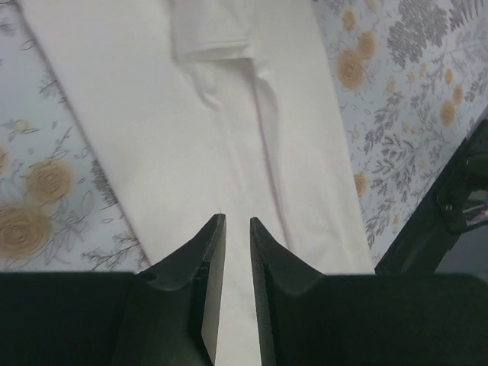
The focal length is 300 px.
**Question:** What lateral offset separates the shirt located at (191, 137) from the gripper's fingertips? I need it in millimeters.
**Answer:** left by 42 millimetres

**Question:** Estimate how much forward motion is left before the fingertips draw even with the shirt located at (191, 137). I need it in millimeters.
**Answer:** 123 millimetres

